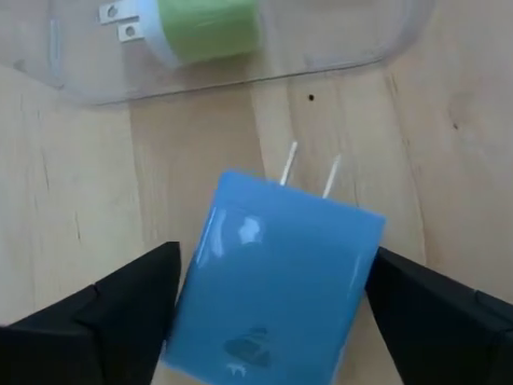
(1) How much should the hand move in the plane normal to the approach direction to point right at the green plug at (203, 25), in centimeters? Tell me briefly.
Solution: Move the gripper 2.1 centimeters left and 6.8 centimeters up.
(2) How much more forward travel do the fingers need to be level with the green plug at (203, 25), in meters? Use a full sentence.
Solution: The forward offset of the green plug at (203, 25) from the gripper's fingertips along the gripper's axis is 0.018 meters.
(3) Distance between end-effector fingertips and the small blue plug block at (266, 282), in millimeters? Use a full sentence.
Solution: Distance from the claw tips to the small blue plug block at (266, 282) is estimated at 25 millimeters.
